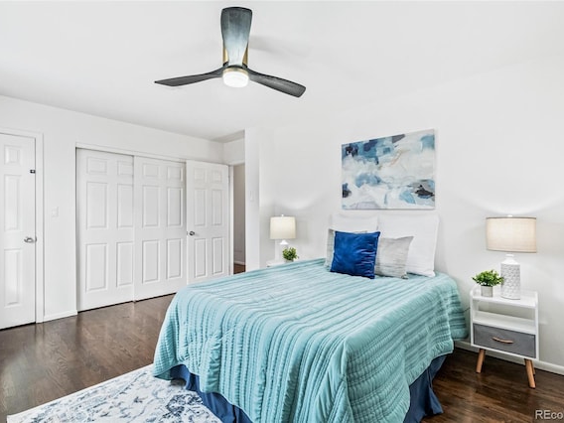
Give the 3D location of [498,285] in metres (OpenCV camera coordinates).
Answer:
(1.77, 0.60, 2.50)

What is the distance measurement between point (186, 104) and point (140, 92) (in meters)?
0.50

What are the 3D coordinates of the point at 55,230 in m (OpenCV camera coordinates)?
(-2.64, 0.23, 3.56)

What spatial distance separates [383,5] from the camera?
5.90ft

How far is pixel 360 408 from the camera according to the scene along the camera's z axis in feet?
3.98

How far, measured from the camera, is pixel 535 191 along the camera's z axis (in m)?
2.44

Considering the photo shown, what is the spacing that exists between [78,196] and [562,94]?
16.3 feet

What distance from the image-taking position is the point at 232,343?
1.63 meters

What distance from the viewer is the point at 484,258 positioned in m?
2.67

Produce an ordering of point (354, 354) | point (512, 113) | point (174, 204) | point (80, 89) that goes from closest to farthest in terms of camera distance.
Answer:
point (354, 354) < point (512, 113) < point (80, 89) < point (174, 204)

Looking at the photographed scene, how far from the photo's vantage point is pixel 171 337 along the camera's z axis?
2.07 m

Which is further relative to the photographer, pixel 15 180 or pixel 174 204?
pixel 174 204

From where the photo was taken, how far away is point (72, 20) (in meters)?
1.94

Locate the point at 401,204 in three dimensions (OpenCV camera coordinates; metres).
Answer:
(1.23, -0.08, 3.16)

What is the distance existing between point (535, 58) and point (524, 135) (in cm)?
60

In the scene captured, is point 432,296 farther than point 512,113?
No

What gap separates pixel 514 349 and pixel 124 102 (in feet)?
13.8

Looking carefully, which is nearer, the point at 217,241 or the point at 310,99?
the point at 310,99

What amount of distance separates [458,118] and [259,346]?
2670mm

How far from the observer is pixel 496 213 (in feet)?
8.56

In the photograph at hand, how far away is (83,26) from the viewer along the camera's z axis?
200cm

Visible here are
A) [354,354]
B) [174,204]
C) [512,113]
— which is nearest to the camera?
[354,354]

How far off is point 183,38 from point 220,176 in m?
3.13
